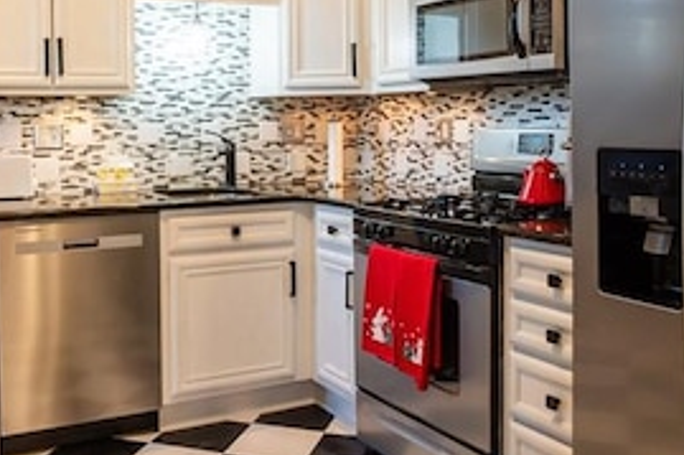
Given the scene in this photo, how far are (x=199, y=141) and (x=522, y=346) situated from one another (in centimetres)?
197

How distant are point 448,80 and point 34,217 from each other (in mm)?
1577

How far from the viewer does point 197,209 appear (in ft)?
10.5

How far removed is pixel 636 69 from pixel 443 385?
129 cm

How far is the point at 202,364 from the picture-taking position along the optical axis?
330 centimetres

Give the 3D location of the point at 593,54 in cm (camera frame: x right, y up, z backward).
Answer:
(55, 39, -179)

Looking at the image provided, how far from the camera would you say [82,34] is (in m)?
3.18

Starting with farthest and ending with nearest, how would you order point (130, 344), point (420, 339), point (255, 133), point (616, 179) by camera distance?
point (255, 133), point (130, 344), point (420, 339), point (616, 179)

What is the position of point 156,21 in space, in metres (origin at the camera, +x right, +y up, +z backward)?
(-0.85, 0.94, -3.58)

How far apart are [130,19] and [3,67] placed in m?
0.55

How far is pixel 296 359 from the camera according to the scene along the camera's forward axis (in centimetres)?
349

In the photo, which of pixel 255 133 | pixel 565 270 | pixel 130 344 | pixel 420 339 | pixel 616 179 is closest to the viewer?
pixel 616 179

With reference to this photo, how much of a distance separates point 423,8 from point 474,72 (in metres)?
0.42

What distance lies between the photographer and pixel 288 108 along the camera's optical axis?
3.96 m

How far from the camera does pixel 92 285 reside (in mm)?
3044

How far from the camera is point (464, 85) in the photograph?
3.08m

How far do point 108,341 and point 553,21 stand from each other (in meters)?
1.97

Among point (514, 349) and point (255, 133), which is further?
point (255, 133)

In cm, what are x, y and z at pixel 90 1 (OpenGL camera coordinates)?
(-102, 92, -317)

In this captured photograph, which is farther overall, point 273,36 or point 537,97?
point 273,36

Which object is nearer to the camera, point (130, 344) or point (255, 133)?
point (130, 344)

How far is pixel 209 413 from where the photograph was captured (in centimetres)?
339

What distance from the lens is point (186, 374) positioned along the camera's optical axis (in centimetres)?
327
